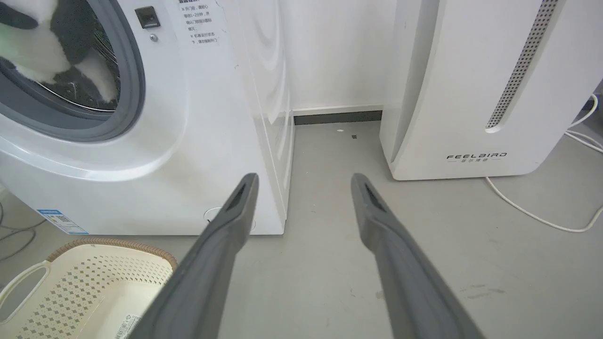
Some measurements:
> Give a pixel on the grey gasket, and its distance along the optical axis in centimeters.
(132, 85), 32.3cm
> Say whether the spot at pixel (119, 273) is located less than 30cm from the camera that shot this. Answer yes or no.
No
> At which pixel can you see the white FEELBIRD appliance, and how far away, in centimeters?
(471, 94), 44.9cm
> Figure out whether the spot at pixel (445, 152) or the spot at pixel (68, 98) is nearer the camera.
spot at pixel (68, 98)
